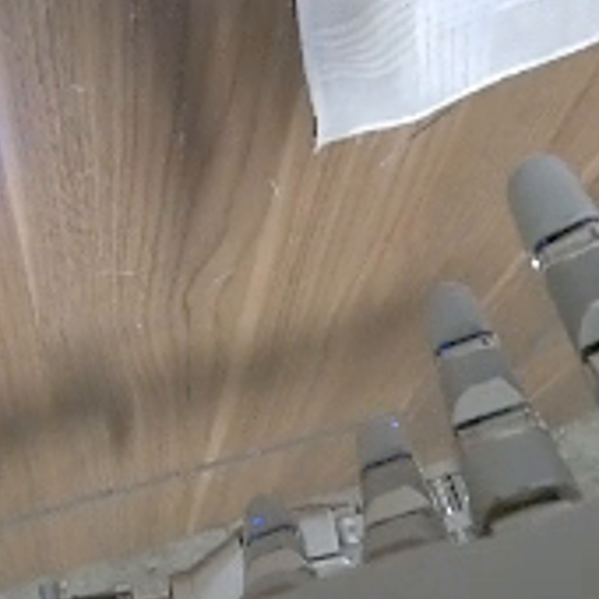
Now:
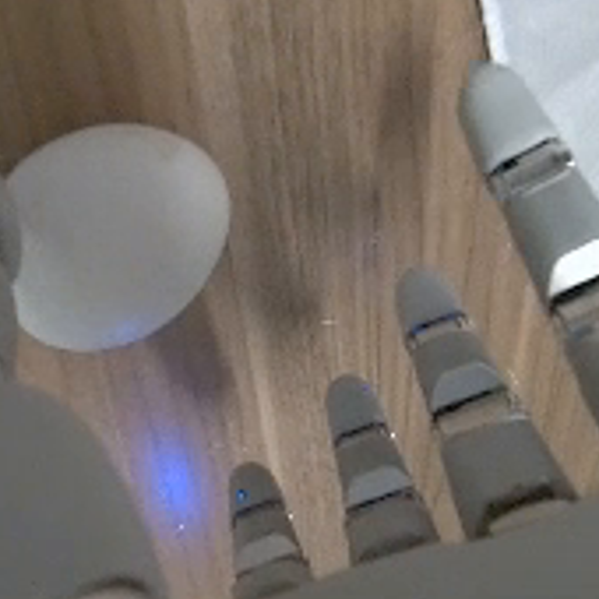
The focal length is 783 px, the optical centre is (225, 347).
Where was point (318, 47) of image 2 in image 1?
out of view
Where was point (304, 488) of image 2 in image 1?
[52, 244]
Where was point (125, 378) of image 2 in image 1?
out of view
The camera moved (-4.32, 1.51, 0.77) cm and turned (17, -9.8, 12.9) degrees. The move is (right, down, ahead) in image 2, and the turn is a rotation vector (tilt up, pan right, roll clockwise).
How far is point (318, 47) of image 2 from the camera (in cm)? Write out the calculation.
Match in image 1: out of view, so can't triangulate
Depth by eye ≈ 19.2 cm
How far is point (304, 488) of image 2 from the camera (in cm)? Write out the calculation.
Match in image 1: (52, 244)
Lens distortion: small, but non-square pixels can throw off triangulation
Depth by eye ≈ 31.2 cm
